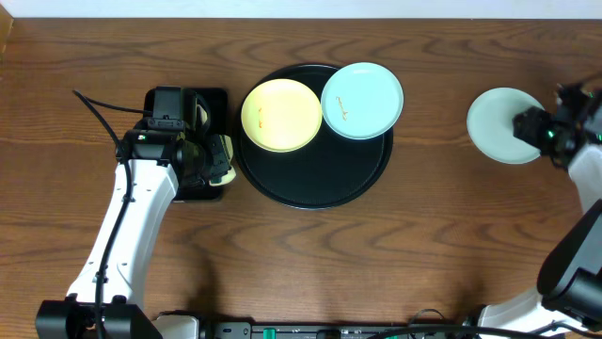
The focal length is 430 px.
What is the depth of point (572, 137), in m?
0.643
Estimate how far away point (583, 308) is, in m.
0.471
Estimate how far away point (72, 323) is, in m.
0.441
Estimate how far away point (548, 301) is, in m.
0.499
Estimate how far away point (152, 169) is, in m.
0.509
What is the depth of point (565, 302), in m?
0.478
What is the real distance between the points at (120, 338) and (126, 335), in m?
0.007
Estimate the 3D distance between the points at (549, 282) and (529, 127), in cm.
38.5
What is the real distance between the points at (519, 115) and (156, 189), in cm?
72.1
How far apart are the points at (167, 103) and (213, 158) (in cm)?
14.1
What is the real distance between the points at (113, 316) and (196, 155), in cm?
29.4
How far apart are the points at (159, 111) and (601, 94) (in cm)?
67.7
